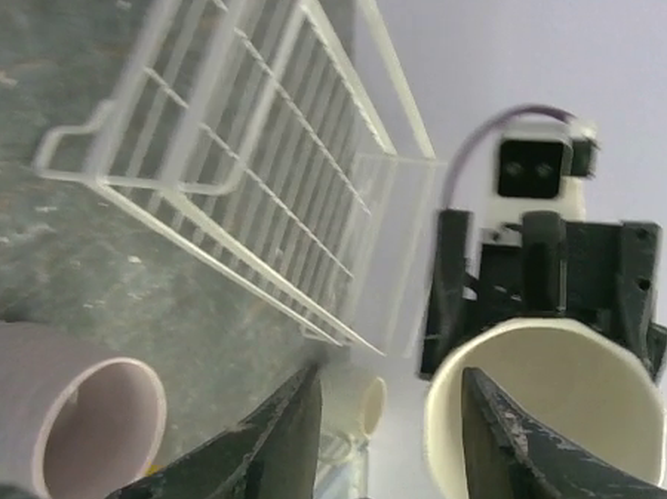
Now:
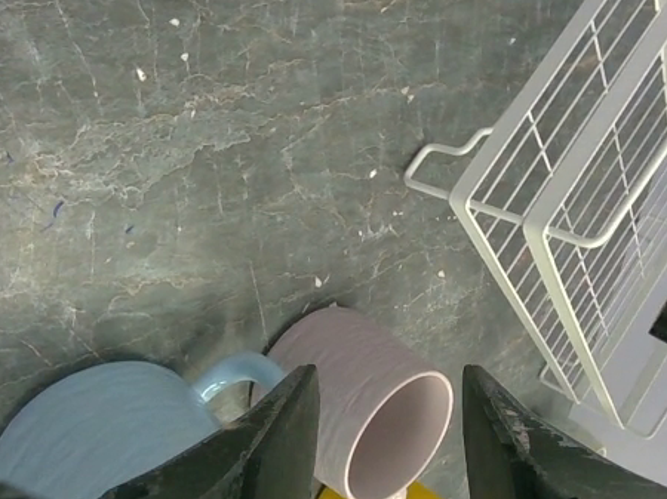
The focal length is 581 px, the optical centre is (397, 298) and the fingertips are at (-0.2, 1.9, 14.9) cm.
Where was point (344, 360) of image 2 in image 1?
[8, 377]
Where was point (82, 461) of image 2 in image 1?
out of view
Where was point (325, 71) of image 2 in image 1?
out of view
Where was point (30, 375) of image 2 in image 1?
out of view
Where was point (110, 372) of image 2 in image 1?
out of view
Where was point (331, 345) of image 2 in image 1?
out of view
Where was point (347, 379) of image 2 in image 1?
[14, 395]
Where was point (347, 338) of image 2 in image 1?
[11, 354]
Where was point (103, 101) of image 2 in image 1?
out of view
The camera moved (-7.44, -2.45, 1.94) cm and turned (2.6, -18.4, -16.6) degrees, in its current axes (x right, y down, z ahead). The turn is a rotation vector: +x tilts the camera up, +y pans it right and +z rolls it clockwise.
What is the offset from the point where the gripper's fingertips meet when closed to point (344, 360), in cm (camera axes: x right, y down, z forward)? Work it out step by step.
In image 1: (8, 377)
Lens distortion: small
Corrected for the turn = (8, 377) rotated by (-2.6, 18.4, 16.6) degrees = (226, 316)
Shift in x = 226 − 344 = -118 px
Pixels from centre = 226 − 397 = -171 px
Depth = (focal length × move right − pixels from centre × move ahead) / shift = (581 × (-7.44) − (-171) × 1.94) / (-118) = (-4322.64 − (-331.74)) / (-118) = -3990.9 / (-118) = 33.8 cm
Right of the camera = (x − centre x) × depth / focal length = (344 − 397) × 33.8 / 581 = -3.1 cm
Down from the camera = (y − centre y) × depth / focal length = (360 − 298) × 33.8 / 581 = 3.6 cm
Offset = (right, down, depth) − fingertips = (-3.1, 3.6, 33.8) − (-0.2, 1.9, 14.9) = (-2.9, 1.7, 18.9) cm
Between the fingers? no
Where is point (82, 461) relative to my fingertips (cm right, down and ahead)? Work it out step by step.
In image 1: out of view, so can't triangulate
Estimated depth ≈ 22.9 cm
Right of the camera ≈ -12.6 cm
Down from the camera ≈ 6.5 cm
Offset = (right, down, depth) − fingertips = (-12.6, 6.5, 22.9) − (-0.2, 1.9, 14.9) = (-12.4, 4.6, 8.0) cm
Between the fingers? no
